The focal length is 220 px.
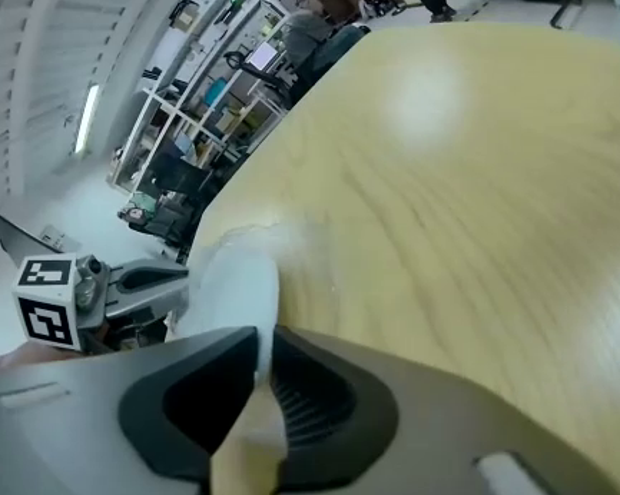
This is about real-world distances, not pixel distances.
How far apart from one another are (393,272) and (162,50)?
6.728m

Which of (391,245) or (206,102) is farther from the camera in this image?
(206,102)

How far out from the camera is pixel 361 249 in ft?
0.485

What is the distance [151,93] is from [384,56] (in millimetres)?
3337

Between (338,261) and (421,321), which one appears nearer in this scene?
(421,321)

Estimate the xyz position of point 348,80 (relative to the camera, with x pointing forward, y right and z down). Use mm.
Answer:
(283, 71, -255)

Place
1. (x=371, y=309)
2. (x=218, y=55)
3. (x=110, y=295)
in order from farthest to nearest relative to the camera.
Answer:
(x=218, y=55) > (x=110, y=295) > (x=371, y=309)

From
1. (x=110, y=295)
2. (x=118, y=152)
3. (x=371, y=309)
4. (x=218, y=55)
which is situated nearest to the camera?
(x=371, y=309)

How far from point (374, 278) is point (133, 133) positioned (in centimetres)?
382.5

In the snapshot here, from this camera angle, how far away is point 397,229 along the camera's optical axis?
0.443ft

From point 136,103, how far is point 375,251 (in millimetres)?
5141

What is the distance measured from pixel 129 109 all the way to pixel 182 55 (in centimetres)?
190.6

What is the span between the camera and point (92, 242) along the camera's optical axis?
2.196 metres

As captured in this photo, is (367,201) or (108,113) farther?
(108,113)

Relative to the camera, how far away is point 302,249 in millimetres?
190

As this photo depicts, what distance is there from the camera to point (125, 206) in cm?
170.4

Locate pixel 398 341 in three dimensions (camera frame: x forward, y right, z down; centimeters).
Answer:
(10.6, 4.5, 4.7)

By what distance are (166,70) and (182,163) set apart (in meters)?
1.569

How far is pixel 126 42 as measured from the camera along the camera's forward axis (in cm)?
155.5

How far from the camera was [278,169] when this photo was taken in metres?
0.313

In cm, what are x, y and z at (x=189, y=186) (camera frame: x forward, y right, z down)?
(170.6, -108.3, -54.4)

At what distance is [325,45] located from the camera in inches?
52.69

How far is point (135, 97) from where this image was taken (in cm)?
260.8
